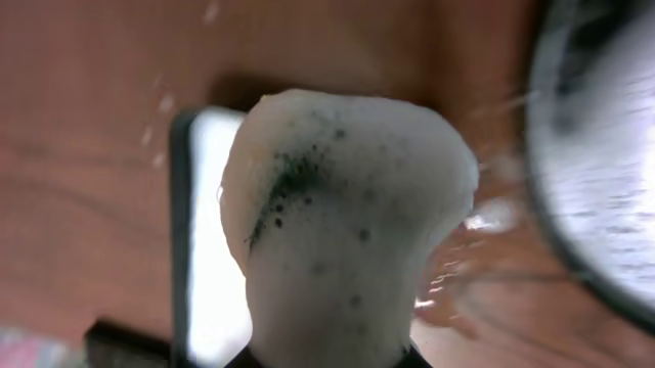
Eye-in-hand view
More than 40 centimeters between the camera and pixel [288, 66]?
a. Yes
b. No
b
